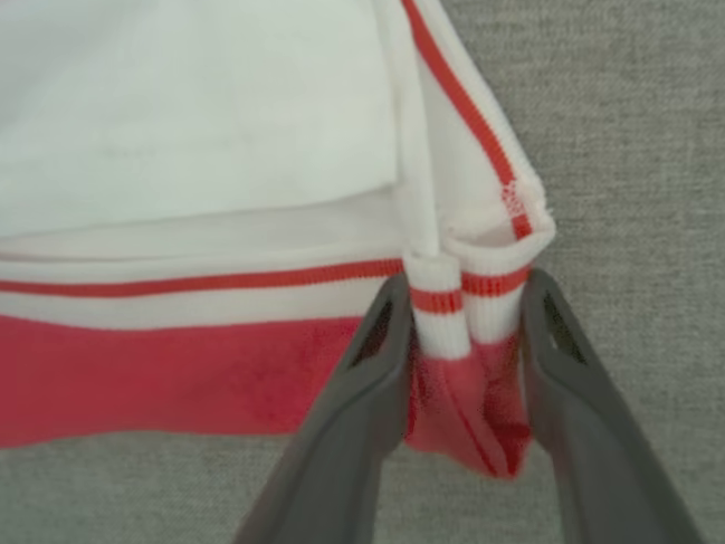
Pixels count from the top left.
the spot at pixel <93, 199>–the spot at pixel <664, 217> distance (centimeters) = 10.9
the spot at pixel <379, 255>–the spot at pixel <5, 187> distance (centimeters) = 7.4
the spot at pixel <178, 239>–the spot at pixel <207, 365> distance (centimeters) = 2.7
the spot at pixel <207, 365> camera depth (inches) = 4.8
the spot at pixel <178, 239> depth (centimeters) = 11.4
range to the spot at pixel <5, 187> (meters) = 0.115
